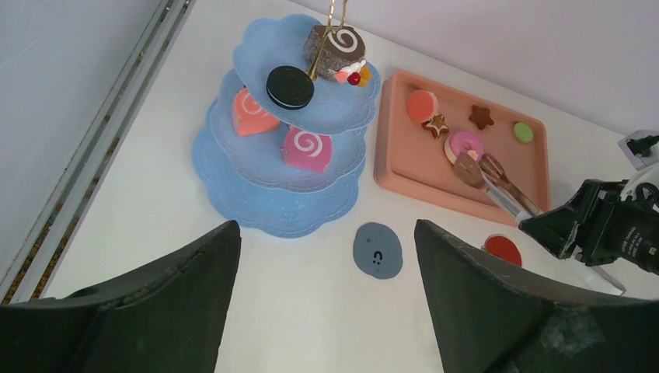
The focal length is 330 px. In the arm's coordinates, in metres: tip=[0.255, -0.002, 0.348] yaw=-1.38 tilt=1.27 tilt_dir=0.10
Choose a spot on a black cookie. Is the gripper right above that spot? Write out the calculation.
Black cookie: pixel (289, 85)
Where the gripper would land: (261, 289)
Error right in the image ≈ -0.004 m
Error up in the image ≈ 0.171 m
Image right, in the arm's axes = (cos(yaw), sin(yaw)) = (cos(-1.38), sin(-1.38)) = (0.190, -0.982)
Image up, in the arm's axes = (-sin(yaw), cos(yaw)) = (0.982, 0.190)
Move = error right × image right + error up × image up = -0.004 × (0.190, -0.982) + 0.171 × (0.982, 0.190) = (0.167, 0.036) m
Target = tip + move = (0.255, -0.002) + (0.167, 0.036) = (0.422, 0.034) m
Distance to move = √(0.167² + 0.036²) = 0.171 m
Lined up (within 0.02 m)? 0.171 ≥ 0.02, so no
